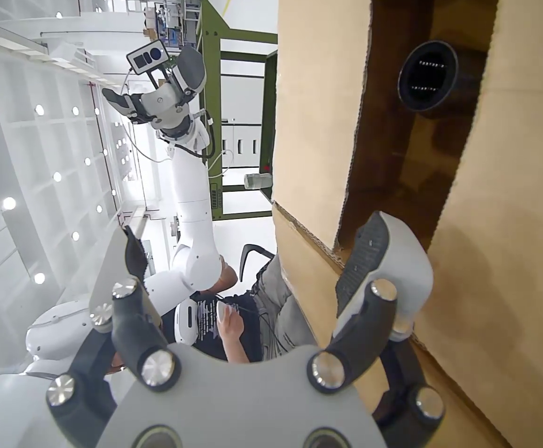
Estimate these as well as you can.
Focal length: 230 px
Of the black cylinder at pixel <427, 75> and point <247, 261>, the one sitting further away is point <247, 261>.
Depth comparison of point <266, 153> and point <283, 220>: the farther is point <266, 153>.
From the look of it, point <82, 234> is 5.51 metres from the camera.
